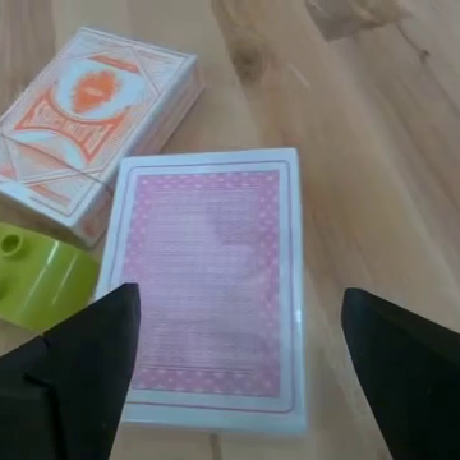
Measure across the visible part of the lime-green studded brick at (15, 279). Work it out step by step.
Real size ~ 3.1 cm
Edge pixels: (0, 318), (34, 232)
Size in pixels = sqrt((34 - 0)**2 + (318 - 232)**2) = 92 px
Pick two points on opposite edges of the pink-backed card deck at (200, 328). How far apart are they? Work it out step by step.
Real size ~ 8.9 cm
Edge pixels: (196, 153), (203, 428)
Size in pixels = sqrt((203 - 196)**2 + (428 - 153)**2) = 275 px
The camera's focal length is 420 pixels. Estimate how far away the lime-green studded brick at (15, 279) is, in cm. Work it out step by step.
Distance from the camera = focal length * real size / size in pixels = 420 * 3.1 / 92 = 14.2 cm
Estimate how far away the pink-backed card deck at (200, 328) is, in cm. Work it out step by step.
Distance from the camera = focal length * real size / size in pixels = 420 * 8.9 / 275 = 13.6 cm
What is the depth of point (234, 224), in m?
0.132
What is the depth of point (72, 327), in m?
0.078
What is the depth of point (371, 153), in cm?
16.0
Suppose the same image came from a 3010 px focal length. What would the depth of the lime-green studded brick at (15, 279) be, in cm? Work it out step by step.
Distance from the camera = focal length * real size / size in pixels = 3010 * 3.1 / 92 = 101.4 cm
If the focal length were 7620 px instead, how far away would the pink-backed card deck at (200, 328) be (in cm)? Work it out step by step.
Distance from the camera = focal length * real size / size in pixels = 7620 * 8.9 / 275 = 246.6 cm
